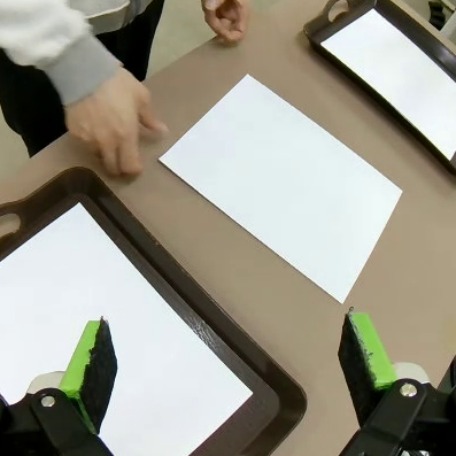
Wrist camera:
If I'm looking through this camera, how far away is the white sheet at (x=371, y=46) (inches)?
27.8 in.
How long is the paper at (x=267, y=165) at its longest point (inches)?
11.6 in.
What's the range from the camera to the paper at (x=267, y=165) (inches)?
21.9 in.
